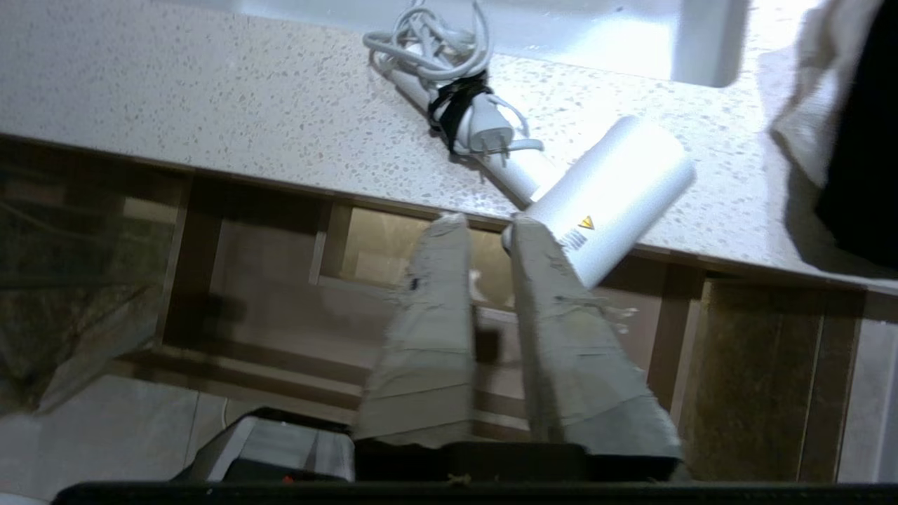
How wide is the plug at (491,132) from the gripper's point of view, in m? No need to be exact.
0.03 m.

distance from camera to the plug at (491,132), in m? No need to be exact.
0.34 m.

